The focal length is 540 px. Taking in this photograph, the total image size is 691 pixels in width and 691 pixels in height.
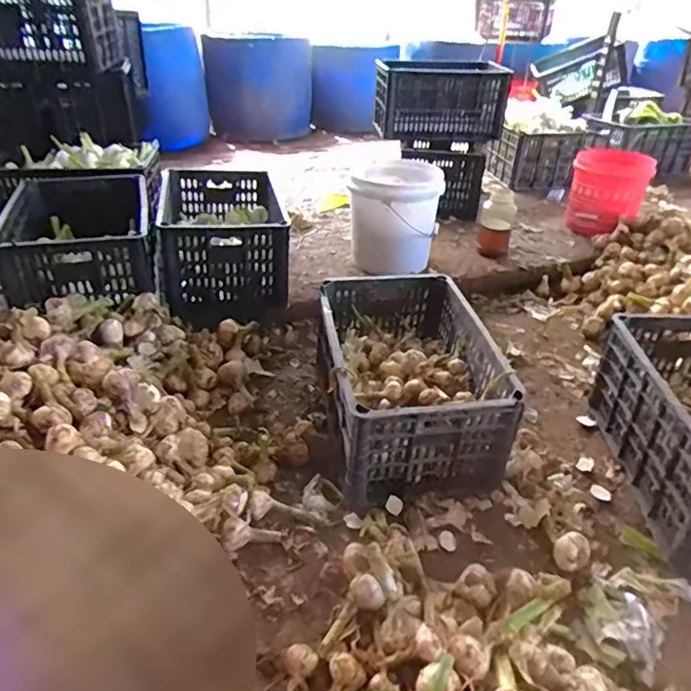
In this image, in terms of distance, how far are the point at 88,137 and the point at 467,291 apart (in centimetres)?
108.3

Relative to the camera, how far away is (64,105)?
1444 mm

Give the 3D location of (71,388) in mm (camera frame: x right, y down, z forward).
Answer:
(-437, 69, 860)

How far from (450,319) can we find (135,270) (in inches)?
26.10

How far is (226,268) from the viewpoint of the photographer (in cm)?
121.4

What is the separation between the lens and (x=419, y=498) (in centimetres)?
95.3

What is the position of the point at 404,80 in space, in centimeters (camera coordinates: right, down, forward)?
(18.6, -83.5, 169.9)

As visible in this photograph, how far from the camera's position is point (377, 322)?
120.4 centimetres

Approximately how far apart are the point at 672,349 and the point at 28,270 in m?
1.292

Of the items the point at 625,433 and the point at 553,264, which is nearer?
the point at 625,433

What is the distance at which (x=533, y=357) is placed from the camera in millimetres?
1307

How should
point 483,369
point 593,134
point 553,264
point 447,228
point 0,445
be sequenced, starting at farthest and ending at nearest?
point 593,134, point 447,228, point 553,264, point 483,369, point 0,445

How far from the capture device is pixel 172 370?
1.049 m

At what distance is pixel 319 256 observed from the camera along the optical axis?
60.43 inches

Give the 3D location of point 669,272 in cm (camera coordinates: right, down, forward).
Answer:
(86.3, -19.5, 143.8)

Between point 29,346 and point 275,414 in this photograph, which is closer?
point 29,346

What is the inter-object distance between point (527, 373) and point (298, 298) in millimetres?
592

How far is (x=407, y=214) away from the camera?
53.58 inches

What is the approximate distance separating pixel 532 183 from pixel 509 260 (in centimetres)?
63.6

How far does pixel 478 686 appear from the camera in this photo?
64.9 cm

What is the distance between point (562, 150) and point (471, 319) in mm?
1282

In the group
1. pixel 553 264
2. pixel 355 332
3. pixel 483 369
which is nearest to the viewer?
pixel 483 369

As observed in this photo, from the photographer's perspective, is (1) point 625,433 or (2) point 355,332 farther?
(2) point 355,332
